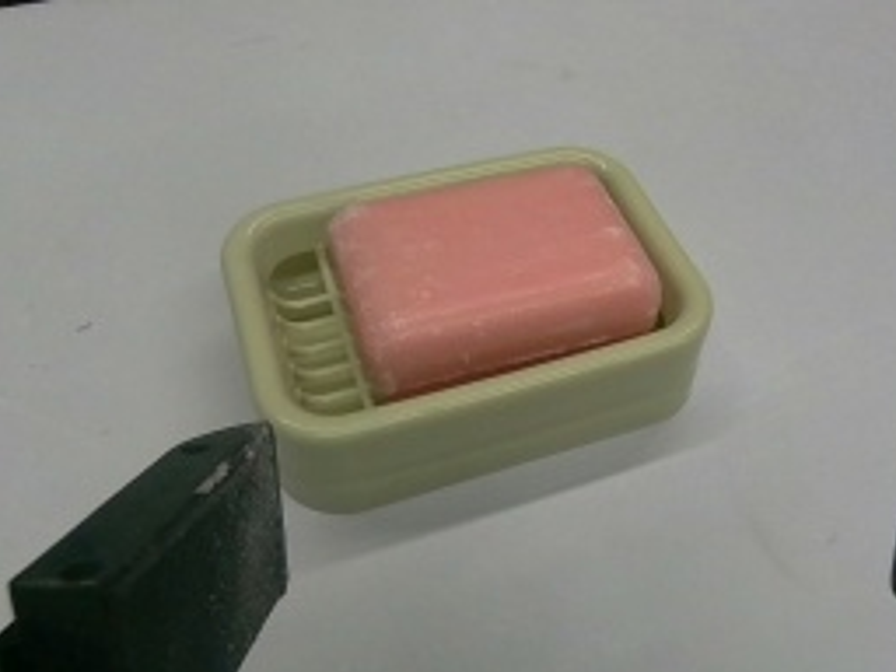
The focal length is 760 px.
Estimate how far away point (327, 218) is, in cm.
21.8
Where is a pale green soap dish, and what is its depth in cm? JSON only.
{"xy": [369, 453], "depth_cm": 18.2}
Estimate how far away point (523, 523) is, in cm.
20.0
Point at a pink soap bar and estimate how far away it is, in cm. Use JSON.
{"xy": [495, 271], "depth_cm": 18.8}
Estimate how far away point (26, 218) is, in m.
0.25
